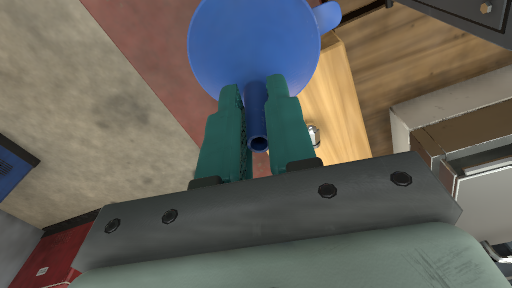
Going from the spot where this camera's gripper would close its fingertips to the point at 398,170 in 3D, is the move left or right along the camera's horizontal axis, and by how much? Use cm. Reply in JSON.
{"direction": "right", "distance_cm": 3.6}

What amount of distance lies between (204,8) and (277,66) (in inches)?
2.93

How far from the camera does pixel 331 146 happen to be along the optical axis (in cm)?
35.0

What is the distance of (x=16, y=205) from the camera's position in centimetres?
207.5

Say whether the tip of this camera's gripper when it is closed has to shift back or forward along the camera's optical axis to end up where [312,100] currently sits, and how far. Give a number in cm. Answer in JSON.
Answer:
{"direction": "forward", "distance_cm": 14.9}

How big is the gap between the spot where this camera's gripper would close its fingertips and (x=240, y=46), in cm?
4.0

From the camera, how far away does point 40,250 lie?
211.9 centimetres

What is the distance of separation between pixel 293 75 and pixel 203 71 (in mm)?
73

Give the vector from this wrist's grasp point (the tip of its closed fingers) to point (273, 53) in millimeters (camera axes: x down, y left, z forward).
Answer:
(-33, -11, 11)

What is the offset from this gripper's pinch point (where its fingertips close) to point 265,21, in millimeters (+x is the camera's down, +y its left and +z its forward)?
(-56, -6, 14)

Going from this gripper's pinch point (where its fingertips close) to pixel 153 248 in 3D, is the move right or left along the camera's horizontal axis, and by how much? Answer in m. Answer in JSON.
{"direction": "left", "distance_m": 0.026}

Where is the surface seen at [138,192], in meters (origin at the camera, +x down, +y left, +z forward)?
(0.403, 0.978, 2.002)

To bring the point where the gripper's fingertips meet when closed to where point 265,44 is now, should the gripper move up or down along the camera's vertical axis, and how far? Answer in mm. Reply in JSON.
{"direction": "up", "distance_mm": 39}

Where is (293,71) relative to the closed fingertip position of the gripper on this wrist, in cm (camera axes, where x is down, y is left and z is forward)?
(-2.6, -2.8, 2.9)

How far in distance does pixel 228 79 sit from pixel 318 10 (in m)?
0.10

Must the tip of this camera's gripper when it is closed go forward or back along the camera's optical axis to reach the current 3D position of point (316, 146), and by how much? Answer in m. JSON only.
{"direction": "forward", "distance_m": 0.170}

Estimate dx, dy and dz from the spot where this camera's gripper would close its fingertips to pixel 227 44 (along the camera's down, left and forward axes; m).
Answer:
(-0.041, 0.020, 0.015)

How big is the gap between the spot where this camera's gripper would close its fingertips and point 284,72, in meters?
0.04

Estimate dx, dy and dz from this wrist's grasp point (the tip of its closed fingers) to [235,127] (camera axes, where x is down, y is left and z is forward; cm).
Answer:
(2.0, 1.0, -4.1)

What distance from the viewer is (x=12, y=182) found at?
1540 mm
